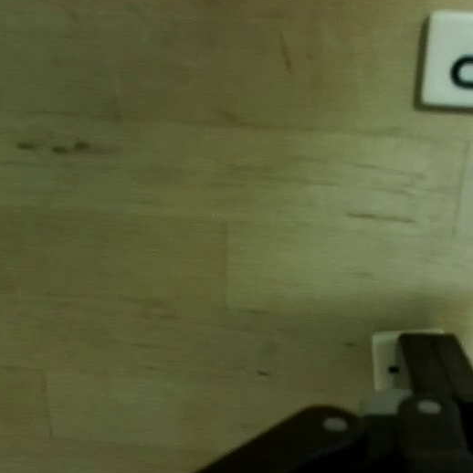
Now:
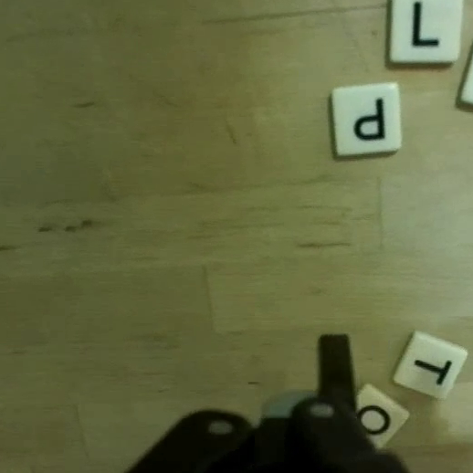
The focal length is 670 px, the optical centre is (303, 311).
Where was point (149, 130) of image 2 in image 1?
[177, 33]
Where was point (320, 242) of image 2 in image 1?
[377, 214]
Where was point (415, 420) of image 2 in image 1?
hidden
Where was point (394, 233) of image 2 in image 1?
out of view
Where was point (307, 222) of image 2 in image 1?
[365, 185]
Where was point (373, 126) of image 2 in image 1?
out of view
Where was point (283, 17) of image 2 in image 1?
out of view
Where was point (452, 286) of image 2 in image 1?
out of view
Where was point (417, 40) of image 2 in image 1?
out of view
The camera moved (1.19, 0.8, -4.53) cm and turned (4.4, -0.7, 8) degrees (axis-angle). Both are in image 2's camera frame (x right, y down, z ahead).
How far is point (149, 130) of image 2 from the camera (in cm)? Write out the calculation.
Same point in image 1: (177, 33)
Lens distortion: small
With the camera's turn undone = (177, 33) rotated by (-4.4, 0.7, -8) degrees = (156, 111)
Disparity in y = 111 - 130 = -19 px
Pixels from centre = 111 - 311 = -200 px
Depth = (focal length · move down - pixels from centre · move ahead) / disparity = (670 · 0.8 - (-200) · (-4.53)) / (-19) = (536 - 906) / (-19) = -370 / (-19) = 19.5 cm
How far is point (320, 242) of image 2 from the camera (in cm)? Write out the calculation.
Same point in image 1: (377, 214)
Lens distortion: small
With the camera's turn undone = (377, 214) rotated by (-4.4, 0.7, -8) degrees = (374, 256)
Disparity in x = 374 - 320 = 54 px
Pixels from centre = 374 - 303 = 71 px
Depth = (focal length · move right - pixels from centre · move ahead) / disparity = (670 · 1.19 - 71 · (-4.53)) / 54 = (797.3 - (-321.63)) / 54 = 1118.93 / 54 = 20.7 cm
